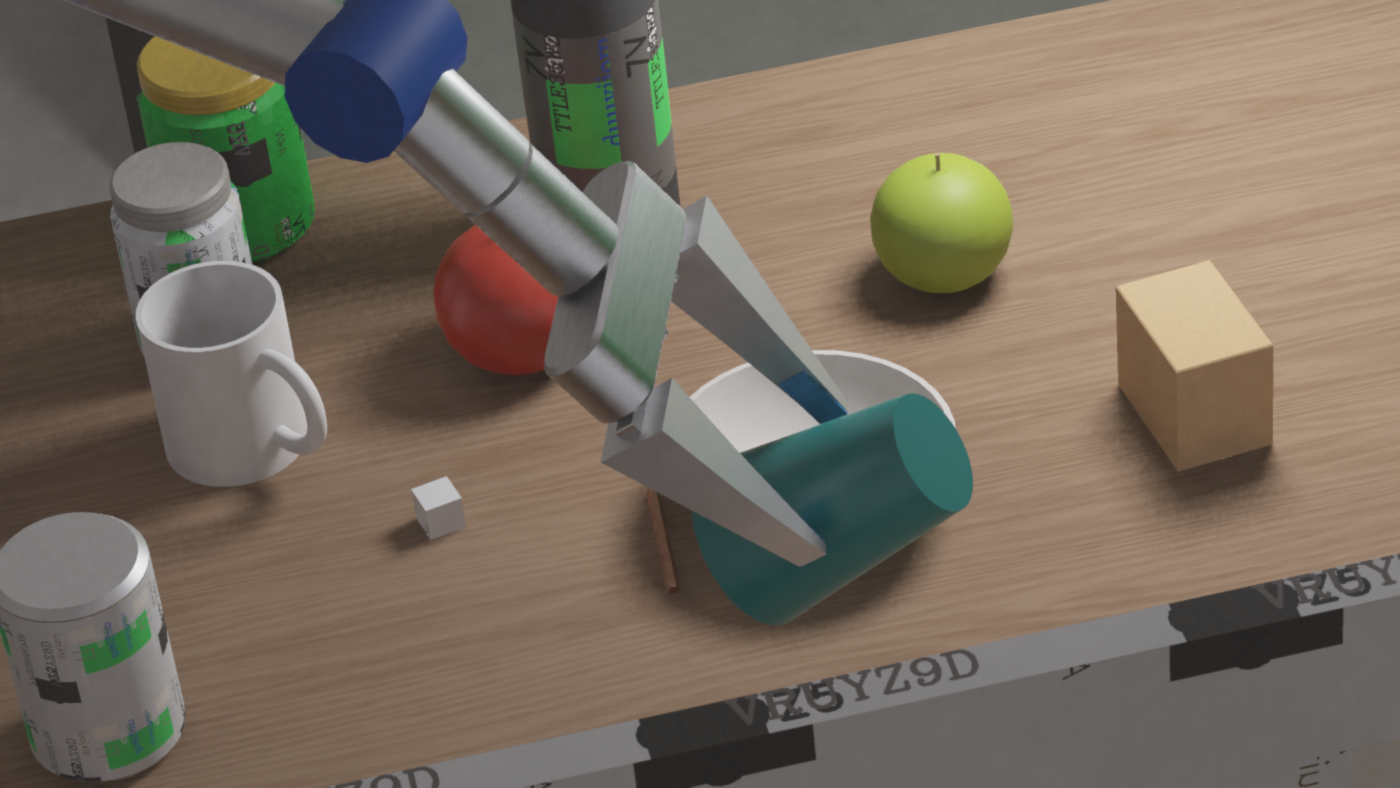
So how far away from us is the surface at (53, 162) in this picture in m? Return JSON. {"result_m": 3.77}
So how far away from us is the mug at pixel (226, 375) in this picture in m? Return JSON. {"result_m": 1.98}
So how far away from us is the box at pixel (1195, 365) in this picture in m? Return JSON. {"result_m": 1.94}
So how far away from us is the can at pixel (89, 647) in this picture in m? Return JSON. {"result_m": 1.81}
